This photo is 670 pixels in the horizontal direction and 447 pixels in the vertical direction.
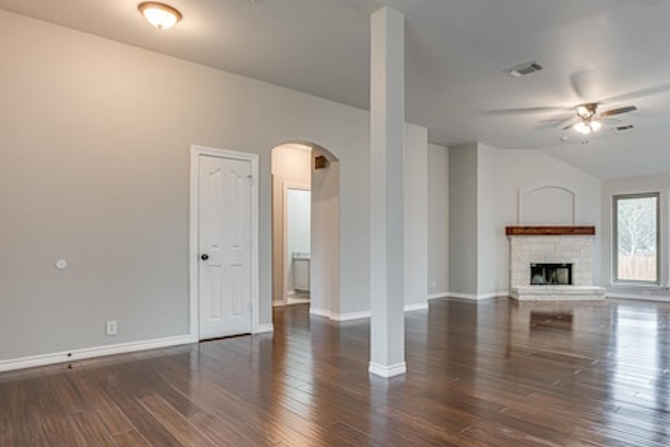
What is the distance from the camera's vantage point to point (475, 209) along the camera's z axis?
27.5 feet

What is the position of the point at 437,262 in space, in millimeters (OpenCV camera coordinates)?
(2118, 817, 8700)

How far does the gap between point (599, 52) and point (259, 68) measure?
3.71 metres

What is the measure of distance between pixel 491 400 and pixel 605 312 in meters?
4.81

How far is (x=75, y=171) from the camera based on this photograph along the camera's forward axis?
4.52m

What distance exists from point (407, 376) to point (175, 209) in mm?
3076

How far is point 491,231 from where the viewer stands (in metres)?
8.68

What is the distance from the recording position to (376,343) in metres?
3.74

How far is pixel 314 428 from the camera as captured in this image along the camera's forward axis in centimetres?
267

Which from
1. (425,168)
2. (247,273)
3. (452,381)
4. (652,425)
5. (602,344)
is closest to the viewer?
(652,425)

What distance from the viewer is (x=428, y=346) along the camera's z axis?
4643 mm

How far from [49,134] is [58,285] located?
139cm

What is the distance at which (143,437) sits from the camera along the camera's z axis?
2.67 m

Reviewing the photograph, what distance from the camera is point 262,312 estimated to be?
18.2ft

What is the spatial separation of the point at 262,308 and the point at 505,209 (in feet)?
19.1

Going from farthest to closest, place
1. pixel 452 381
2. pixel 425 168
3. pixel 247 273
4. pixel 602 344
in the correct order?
pixel 425 168 > pixel 247 273 > pixel 602 344 > pixel 452 381

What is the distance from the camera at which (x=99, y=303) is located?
456 centimetres

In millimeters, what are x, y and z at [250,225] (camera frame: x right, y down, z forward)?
(-994, 31, 5535)

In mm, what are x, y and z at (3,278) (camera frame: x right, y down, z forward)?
(-2808, 484, 4152)

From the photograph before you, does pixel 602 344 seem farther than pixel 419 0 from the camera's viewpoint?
Yes

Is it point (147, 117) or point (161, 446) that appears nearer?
point (161, 446)

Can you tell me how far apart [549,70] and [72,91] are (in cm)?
496

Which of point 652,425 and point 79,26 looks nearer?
point 652,425
